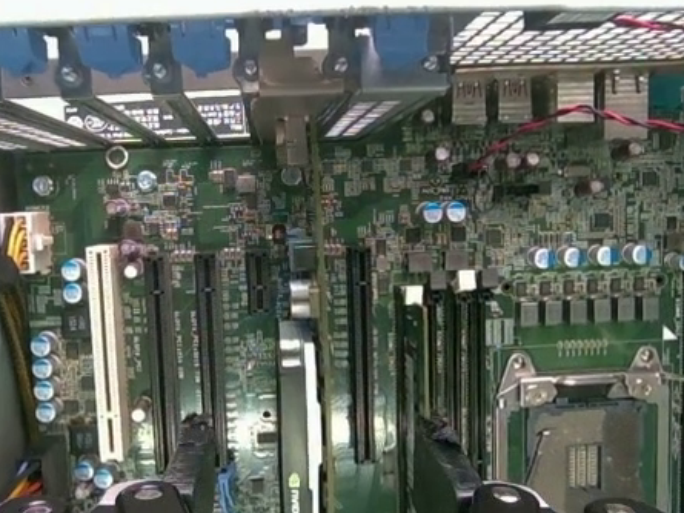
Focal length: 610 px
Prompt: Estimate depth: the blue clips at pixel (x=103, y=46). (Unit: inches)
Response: 4.7 inches

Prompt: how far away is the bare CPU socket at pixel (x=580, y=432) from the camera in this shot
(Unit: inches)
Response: 10.5 inches

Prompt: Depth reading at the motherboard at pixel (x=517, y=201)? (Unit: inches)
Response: 10.1 inches

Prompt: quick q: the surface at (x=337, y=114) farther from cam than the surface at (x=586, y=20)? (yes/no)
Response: yes

